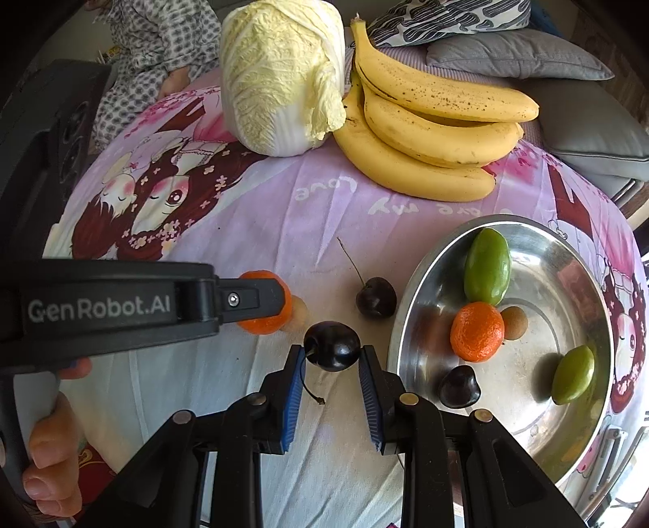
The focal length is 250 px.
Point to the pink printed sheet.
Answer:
(260, 211)

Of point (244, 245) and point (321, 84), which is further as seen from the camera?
point (244, 245)

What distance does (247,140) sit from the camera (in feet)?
0.67

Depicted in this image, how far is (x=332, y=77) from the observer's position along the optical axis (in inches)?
5.19

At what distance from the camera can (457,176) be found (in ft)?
0.62

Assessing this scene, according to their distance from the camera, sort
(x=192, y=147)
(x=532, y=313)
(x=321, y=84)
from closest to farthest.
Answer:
(x=321, y=84), (x=532, y=313), (x=192, y=147)

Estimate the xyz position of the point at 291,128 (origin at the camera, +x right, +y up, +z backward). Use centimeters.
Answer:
(-3.2, 13.3, -17.9)

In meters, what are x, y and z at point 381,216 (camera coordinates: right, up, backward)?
(0.044, 0.058, -0.202)

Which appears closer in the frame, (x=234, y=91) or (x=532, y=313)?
(x=234, y=91)

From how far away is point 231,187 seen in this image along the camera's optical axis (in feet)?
0.74

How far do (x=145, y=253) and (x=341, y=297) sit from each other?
210mm

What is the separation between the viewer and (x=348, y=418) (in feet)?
0.49

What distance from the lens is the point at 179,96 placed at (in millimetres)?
346

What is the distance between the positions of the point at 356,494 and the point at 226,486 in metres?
0.14

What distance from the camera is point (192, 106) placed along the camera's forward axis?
309 millimetres

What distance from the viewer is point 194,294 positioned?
5.4cm

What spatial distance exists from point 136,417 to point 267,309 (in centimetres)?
18.2

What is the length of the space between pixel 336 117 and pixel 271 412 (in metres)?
0.18

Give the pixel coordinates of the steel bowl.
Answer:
[576,280]

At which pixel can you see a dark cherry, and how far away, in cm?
[332, 345], 11.2 cm
